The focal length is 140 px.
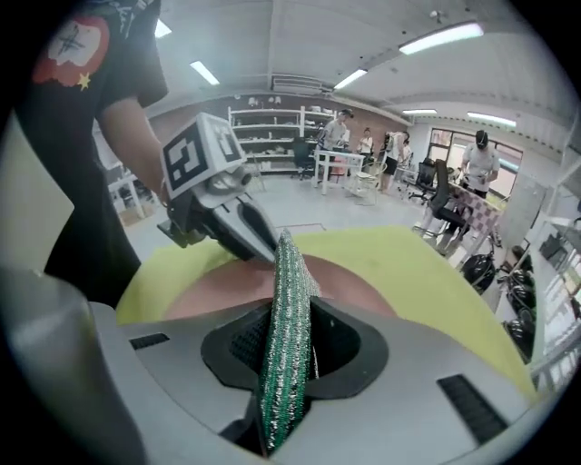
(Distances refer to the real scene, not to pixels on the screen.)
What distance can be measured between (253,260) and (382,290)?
0.638 feet

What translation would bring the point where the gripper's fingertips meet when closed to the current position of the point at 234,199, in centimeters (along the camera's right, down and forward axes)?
(-7.4, -9.4, 5.8)

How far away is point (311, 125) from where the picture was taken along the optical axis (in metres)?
3.458

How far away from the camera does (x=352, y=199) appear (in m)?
2.560

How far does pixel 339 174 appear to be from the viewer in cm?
356.0

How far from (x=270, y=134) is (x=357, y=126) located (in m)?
2.889

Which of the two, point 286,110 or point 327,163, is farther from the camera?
point 286,110

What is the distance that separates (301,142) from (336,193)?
2.089 metres

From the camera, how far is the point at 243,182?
0.169m

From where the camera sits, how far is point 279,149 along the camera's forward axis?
141.53 inches

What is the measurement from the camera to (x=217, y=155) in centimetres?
10.9

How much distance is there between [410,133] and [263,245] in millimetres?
7329

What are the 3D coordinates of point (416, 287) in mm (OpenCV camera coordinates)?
(199, 94, 177)

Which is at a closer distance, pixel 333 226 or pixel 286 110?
pixel 333 226

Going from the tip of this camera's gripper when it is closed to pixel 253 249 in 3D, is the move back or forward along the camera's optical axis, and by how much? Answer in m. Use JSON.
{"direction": "forward", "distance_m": 0.044}

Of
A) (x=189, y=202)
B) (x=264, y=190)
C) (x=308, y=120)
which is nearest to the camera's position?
(x=189, y=202)

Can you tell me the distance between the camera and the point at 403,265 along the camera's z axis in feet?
0.717

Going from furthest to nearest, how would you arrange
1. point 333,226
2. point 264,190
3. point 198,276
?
point 264,190, point 333,226, point 198,276

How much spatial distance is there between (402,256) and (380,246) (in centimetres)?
5.0

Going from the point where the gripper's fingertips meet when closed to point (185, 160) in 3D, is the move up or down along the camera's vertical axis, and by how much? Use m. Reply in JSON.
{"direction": "up", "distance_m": 0.120}

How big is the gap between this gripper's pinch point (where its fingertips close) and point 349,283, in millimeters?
98

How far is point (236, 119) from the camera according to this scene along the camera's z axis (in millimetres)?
3012

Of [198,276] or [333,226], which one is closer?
[198,276]

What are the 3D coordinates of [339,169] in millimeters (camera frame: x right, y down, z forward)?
(1124, -1640, 3362)

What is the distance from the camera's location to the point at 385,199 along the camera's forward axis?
2.730 m

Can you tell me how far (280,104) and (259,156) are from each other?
64.67 inches

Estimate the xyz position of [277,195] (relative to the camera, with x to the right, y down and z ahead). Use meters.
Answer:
(-0.384, -0.681, 2.554)
